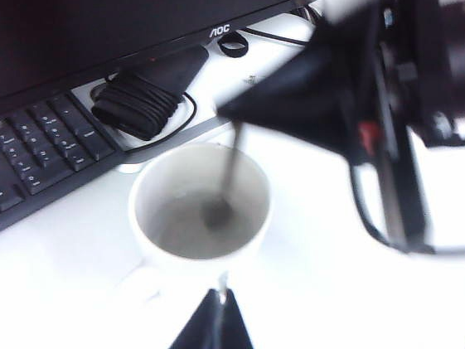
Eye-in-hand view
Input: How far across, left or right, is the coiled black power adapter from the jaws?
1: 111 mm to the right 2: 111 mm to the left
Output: 2
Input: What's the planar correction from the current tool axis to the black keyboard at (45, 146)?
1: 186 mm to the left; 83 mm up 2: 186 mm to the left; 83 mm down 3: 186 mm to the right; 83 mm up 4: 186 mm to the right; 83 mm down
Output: 2
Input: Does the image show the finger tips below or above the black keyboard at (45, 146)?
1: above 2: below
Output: 2
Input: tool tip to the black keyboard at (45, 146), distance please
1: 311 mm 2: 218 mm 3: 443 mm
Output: 1
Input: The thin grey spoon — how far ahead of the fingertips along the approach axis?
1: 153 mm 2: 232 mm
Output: 1
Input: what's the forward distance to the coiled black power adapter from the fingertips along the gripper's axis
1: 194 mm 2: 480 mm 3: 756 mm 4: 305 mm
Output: 4
